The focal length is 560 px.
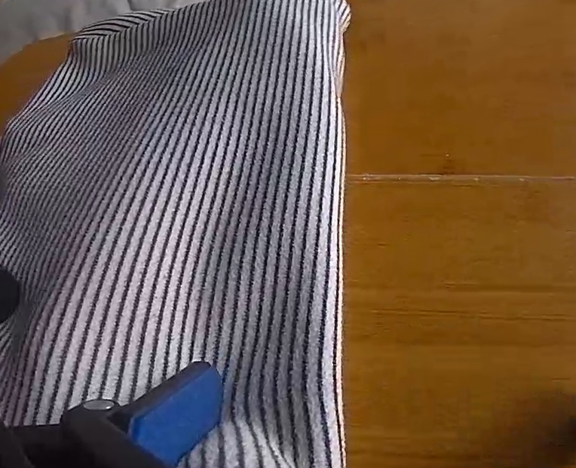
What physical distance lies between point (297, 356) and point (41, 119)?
195 mm

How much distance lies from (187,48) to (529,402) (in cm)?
22.7

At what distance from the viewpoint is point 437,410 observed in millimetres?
145

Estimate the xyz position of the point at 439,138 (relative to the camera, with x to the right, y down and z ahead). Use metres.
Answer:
(0.068, -0.044, 0.247)

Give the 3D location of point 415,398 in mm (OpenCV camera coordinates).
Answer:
(35, 46, 150)

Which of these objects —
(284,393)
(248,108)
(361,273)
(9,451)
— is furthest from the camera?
(248,108)

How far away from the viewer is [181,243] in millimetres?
178

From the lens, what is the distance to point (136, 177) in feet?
0.659

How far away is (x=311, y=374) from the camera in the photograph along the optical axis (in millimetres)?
143

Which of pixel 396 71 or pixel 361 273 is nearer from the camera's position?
pixel 361 273

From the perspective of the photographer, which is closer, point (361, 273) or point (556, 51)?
point (361, 273)

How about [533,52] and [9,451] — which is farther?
[533,52]

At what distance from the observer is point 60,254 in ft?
0.585

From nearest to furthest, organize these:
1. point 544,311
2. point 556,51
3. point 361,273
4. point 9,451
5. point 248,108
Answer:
point 9,451
point 544,311
point 361,273
point 248,108
point 556,51

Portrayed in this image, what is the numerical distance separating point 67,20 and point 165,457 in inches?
50.24

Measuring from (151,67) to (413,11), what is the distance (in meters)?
0.210

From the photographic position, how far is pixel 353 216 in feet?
0.706

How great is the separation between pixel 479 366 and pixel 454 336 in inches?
0.52

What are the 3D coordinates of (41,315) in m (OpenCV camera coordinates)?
(-0.075, 0.023, 0.156)

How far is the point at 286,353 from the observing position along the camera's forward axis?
0.149 meters

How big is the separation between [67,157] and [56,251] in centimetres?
6.3

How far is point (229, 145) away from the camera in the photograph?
212 millimetres

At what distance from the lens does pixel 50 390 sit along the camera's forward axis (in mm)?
137
